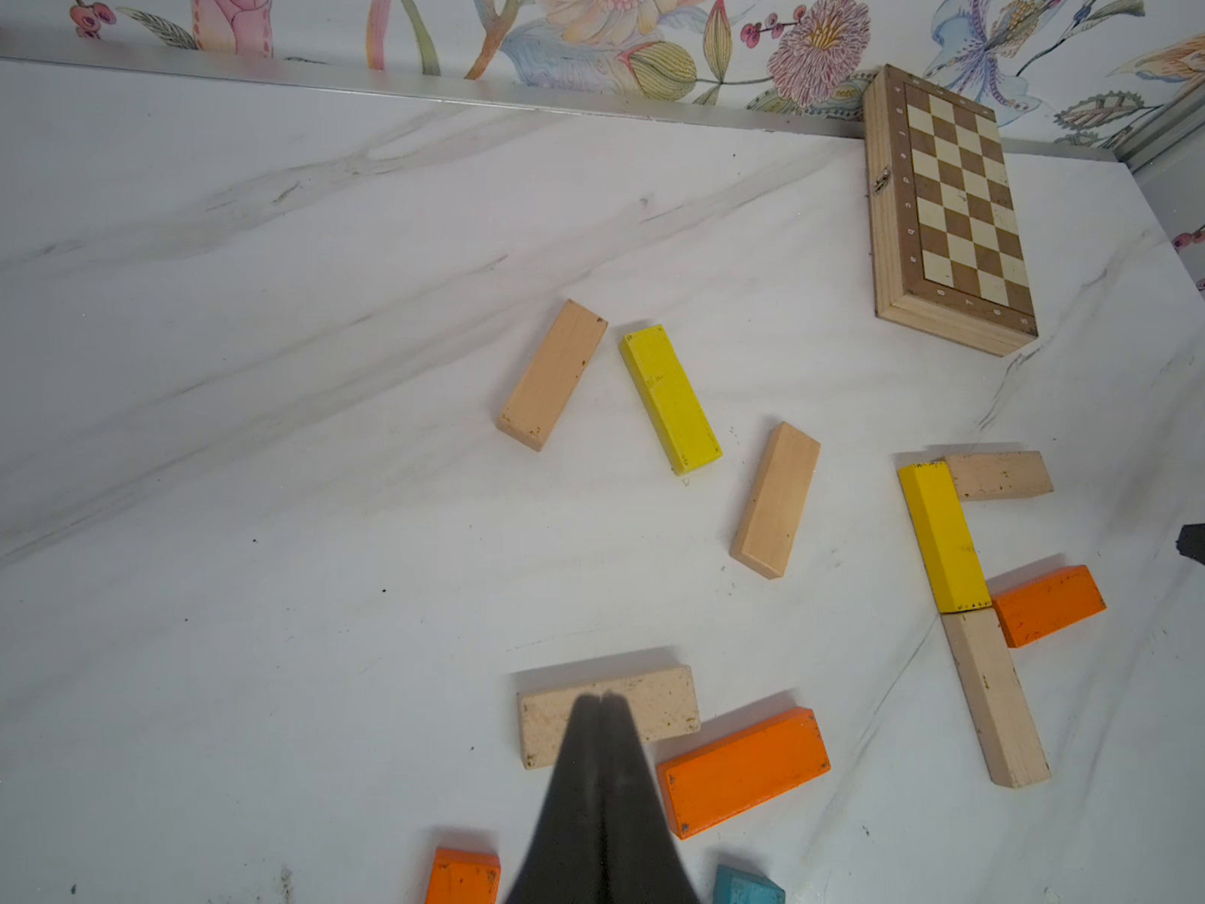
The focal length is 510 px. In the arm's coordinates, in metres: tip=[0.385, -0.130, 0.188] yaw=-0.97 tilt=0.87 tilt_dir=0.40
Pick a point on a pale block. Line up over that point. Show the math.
Pale block: pixel (667, 701)
Spot straight below the gripper: (518, 684)
Offset right in the image ≈ 0.073 m
Offset up in the image ≈ -0.008 m
Image right, in the arm's axes = (cos(yaw), sin(yaw)) = (cos(-0.97), sin(-0.97)) = (0.565, -0.825)
Image up, in the arm's axes = (-sin(yaw), cos(yaw)) = (0.825, 0.565)
Move = offset right · image right + offset up · image up = 0.073 · (0.565, -0.825) + (-0.008) · (0.825, 0.565) = (0.035, -0.065) m
Target = tip + move = (0.385, -0.130) + (0.035, -0.065) = (0.420, -0.195) m
Distance to move = √(0.035² + (-0.065)²) = 0.074 m
Lined up already (within 0.02 m)? 0.074 ≥ 0.02, so no
